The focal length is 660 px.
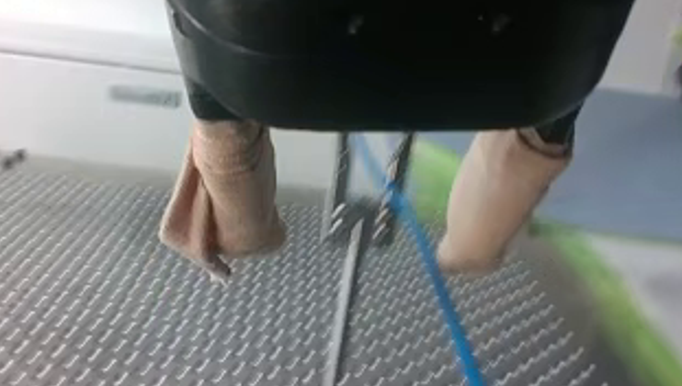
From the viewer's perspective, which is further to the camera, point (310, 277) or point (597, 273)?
point (597, 273)

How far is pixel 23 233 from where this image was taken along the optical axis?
505mm

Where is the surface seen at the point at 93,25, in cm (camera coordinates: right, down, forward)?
(-47.5, -32.2, 127.1)

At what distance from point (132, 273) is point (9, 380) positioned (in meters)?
0.137

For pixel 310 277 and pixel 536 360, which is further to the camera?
pixel 310 277

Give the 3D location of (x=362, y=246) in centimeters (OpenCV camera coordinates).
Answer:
(1.0, 2.4, 29.5)

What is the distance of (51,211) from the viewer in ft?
1.813

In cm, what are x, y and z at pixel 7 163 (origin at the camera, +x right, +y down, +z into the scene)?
(-32.8, -2.9, 65.1)

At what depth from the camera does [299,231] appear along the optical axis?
0.587 m

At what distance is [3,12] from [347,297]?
3.980 ft

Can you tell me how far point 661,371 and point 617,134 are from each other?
62.5cm

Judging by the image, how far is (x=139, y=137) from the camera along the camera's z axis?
1.112m

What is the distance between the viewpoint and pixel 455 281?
52.9 centimetres

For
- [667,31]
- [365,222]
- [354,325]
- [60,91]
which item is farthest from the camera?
[667,31]

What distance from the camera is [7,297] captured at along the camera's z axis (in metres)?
0.414

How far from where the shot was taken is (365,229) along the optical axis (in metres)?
0.293

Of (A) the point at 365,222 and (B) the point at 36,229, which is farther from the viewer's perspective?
(B) the point at 36,229

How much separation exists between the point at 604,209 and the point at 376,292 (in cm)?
42.8

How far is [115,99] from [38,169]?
48.5 cm

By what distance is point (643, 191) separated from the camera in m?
0.851

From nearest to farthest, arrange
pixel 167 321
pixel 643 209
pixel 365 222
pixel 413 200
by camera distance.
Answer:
pixel 365 222 → pixel 167 321 → pixel 413 200 → pixel 643 209

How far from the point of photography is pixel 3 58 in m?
1.079

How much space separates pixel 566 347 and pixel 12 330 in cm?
35.1
